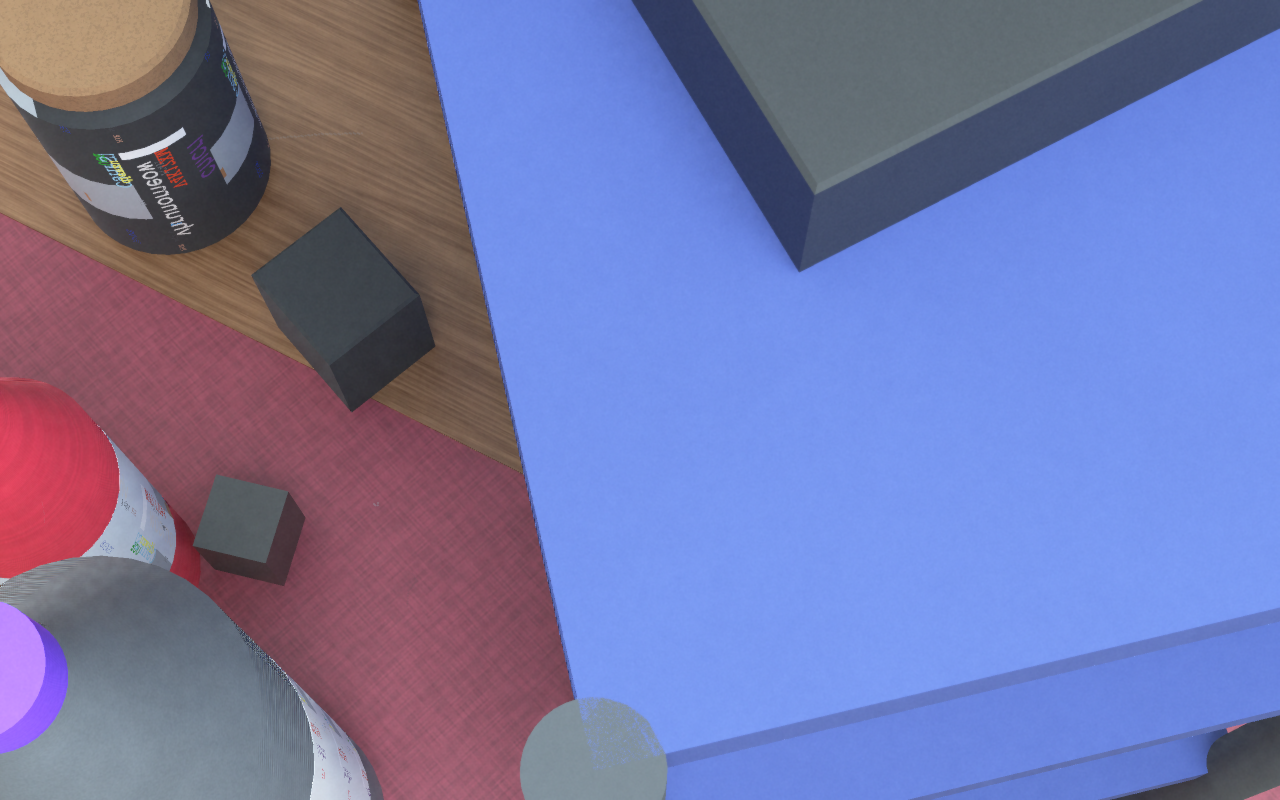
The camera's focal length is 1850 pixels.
Along the viewing direction, how far away is pixel (127, 38)? I need it in centimetres. Just the number.
Answer: 62.8
Is the separation between the block at (249, 530) and the camera under 30cm?
Answer: Nope
depth of pixel (20, 719)
I need it in centimetres. Just the number.
Answer: 37.9
From where this photo was taken, how far away is pixel (842, 668)? I need it in centimetres. Just the number.
Answer: 23.1
Compare the depth of pixel (504, 155) and pixel (233, 513). Which is farther?
Answer: pixel (233, 513)
Is distance camera to pixel (314, 257) smaller than 34cm?
Answer: Nope
Along the viewing direction, how far away is pixel (36, 543)? I need it in centimetres. Just the number.
Answer: 56.5
